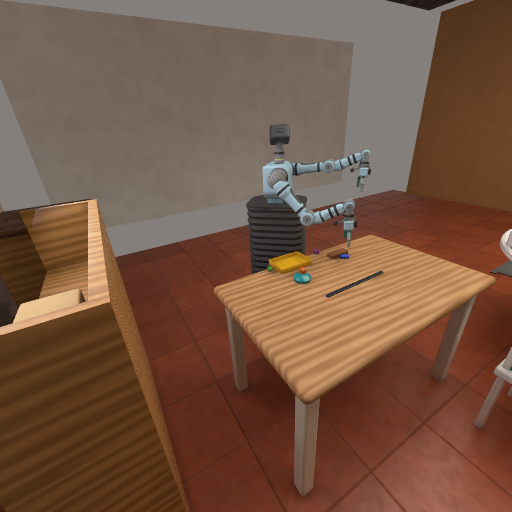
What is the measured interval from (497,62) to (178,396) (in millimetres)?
6439

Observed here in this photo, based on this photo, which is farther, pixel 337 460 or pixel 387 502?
pixel 337 460

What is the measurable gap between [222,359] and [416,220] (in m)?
4.065

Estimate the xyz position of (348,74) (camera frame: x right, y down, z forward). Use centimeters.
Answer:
(225.8, -443.1, 643.0)

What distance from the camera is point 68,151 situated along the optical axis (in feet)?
14.046

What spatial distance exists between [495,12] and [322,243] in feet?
14.925

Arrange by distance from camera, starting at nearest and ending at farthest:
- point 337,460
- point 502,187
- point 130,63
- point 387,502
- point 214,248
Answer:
1. point 387,502
2. point 337,460
3. point 214,248
4. point 130,63
5. point 502,187

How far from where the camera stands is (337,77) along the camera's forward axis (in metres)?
6.306

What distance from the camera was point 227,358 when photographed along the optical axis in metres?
1.988

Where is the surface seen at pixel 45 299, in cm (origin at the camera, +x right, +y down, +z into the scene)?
(-64.0, 13.2, 80.1)

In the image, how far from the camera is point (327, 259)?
65.53 inches

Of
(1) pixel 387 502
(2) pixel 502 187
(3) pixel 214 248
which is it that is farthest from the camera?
(2) pixel 502 187

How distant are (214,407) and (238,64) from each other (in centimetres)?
579.8

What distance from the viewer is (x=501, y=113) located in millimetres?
4332

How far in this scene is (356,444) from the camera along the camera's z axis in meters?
1.412

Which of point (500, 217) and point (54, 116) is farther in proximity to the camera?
point (500, 217)

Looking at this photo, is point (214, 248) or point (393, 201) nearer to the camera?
point (214, 248)

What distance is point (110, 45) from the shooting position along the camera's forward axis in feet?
13.389

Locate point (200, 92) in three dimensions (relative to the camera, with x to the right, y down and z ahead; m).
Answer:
(-1.041, -3.068, 4.942)

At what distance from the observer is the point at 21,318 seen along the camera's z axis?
28.43 inches

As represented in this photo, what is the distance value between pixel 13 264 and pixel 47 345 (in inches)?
53.89

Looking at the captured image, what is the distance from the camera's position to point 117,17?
400.8 centimetres

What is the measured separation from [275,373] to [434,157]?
5.703m
